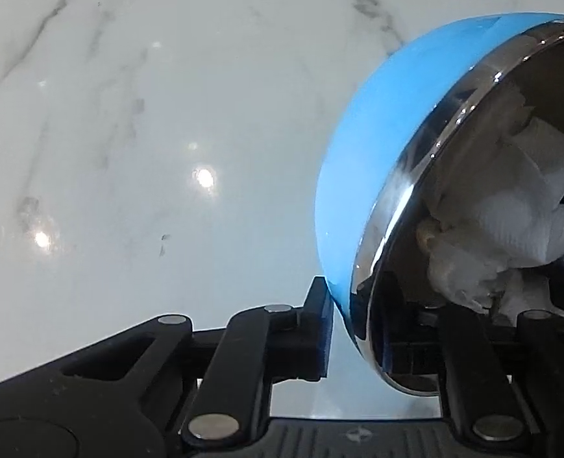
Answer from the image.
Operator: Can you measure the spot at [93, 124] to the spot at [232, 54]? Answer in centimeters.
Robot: 9cm.
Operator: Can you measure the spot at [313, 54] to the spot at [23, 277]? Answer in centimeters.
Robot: 19cm.
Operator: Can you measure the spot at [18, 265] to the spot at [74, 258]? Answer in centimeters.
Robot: 3cm.
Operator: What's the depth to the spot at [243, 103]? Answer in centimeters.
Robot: 24cm.
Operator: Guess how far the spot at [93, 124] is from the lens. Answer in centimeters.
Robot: 24cm.
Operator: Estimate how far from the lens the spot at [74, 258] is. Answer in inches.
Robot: 8in.
